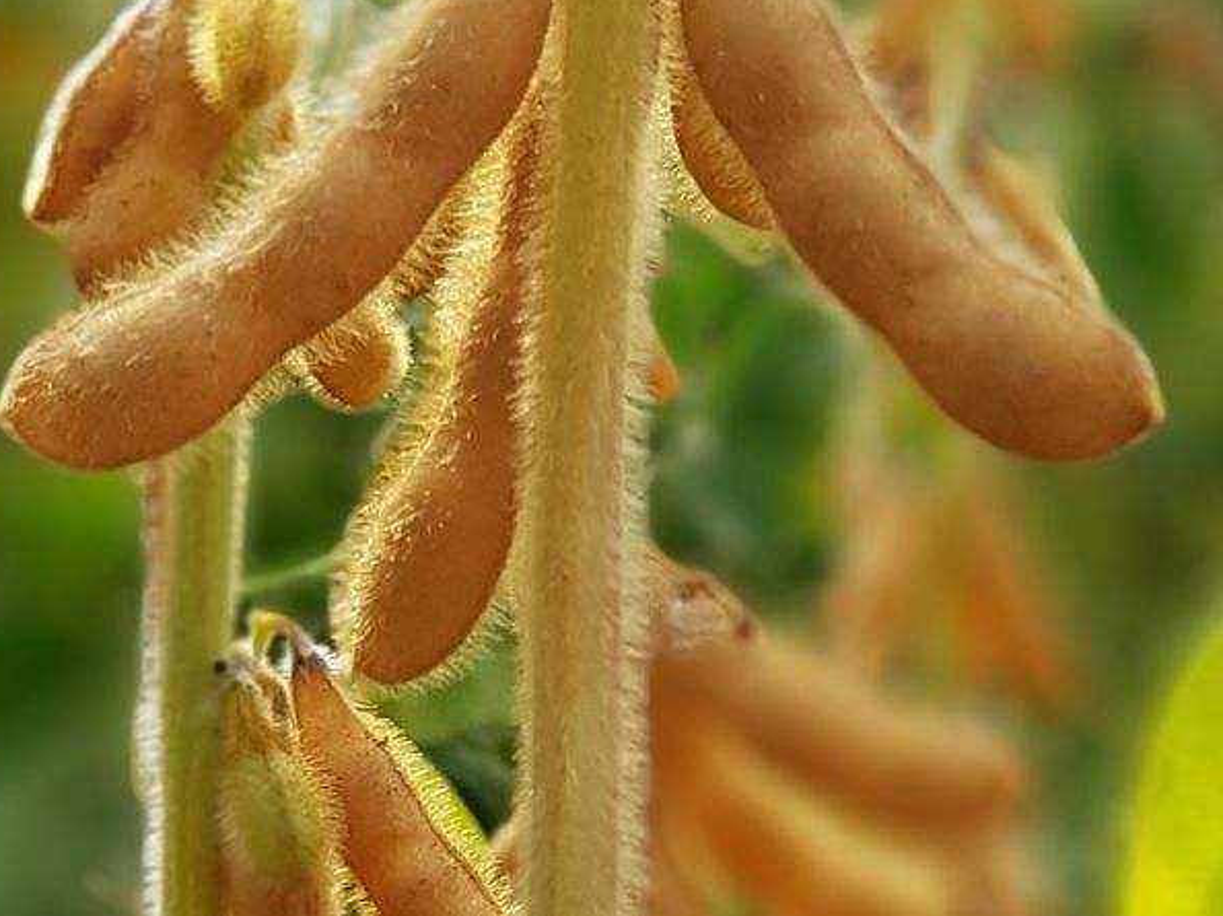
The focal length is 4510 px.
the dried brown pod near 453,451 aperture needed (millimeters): 8
